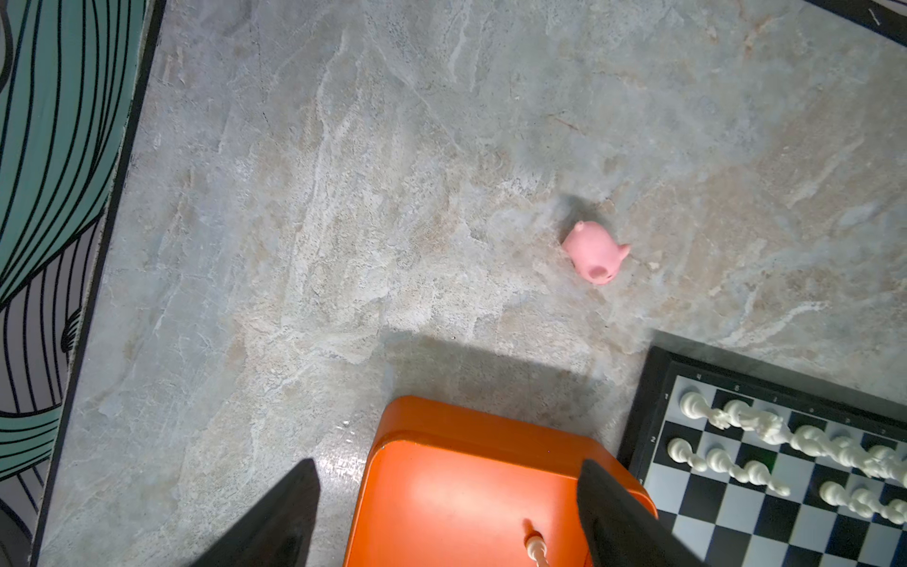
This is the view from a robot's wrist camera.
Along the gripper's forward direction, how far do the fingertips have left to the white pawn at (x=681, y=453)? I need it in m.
0.094 m
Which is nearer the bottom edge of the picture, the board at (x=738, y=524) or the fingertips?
the board at (x=738, y=524)
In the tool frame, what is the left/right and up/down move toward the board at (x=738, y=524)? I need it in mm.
right by 228 mm, down by 173 mm
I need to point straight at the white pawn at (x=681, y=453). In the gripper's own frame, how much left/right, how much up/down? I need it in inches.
right by 6.8 in, down by 4.5 in
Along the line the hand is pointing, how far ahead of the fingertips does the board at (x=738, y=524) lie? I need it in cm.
8.1 cm
